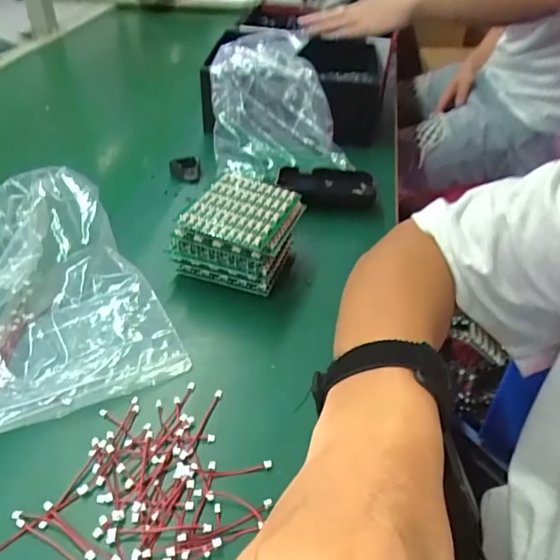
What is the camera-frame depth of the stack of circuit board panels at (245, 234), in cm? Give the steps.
Opposite edges: (179, 216), (289, 254)
Real size across the view ≈ 10.6 cm
Apparent size = √((289 − 179)² + (254 − 216)²) = 116 px
Focal length ≈ 490 px
Depth = focal length × real size ÷ apparent size = 490 × 10.6 ÷ 116 = 44.8 cm
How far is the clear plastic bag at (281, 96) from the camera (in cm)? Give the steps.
Opposite edges: (273, 29), (273, 182)
Real size across the view ≈ 19.1 cm
Apparent size = 182 − 29 = 153 px
Depth = focal length × real size ÷ apparent size = 490 × 19.1 ÷ 153 = 61.2 cm
